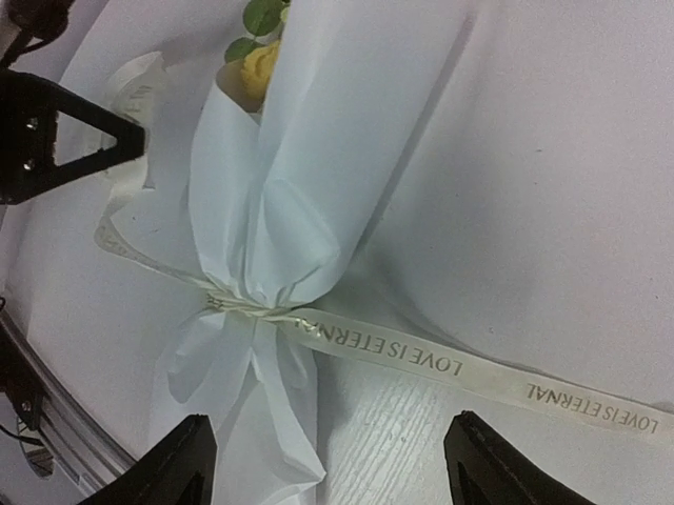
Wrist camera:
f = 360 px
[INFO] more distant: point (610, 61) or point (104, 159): point (610, 61)
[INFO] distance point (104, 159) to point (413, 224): 19.0 centimeters
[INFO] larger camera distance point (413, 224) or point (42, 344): point (42, 344)
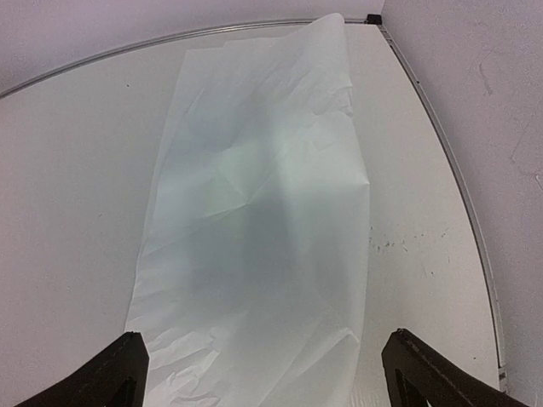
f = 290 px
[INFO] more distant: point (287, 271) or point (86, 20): point (86, 20)
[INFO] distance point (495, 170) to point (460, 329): 20.7 centimeters
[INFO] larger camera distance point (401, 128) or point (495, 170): point (401, 128)
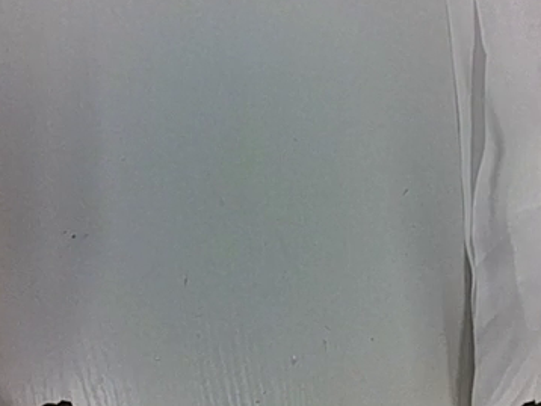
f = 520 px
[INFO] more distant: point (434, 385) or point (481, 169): point (481, 169)
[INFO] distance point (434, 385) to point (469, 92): 24.1 centimeters
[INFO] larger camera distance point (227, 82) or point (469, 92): point (469, 92)
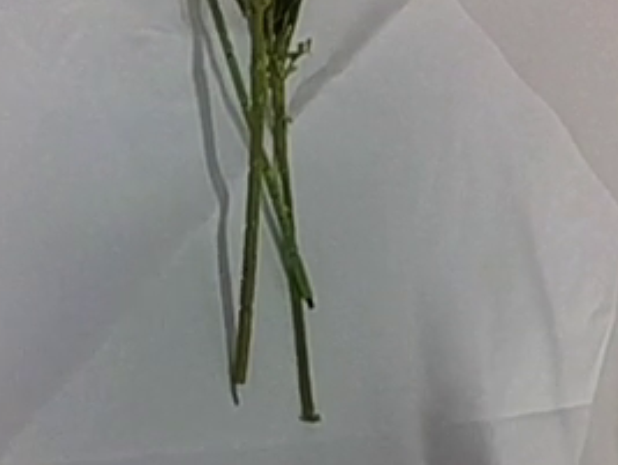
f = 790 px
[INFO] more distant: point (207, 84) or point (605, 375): point (605, 375)
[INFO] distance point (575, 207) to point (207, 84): 30.8 centimeters
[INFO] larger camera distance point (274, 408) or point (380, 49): point (380, 49)
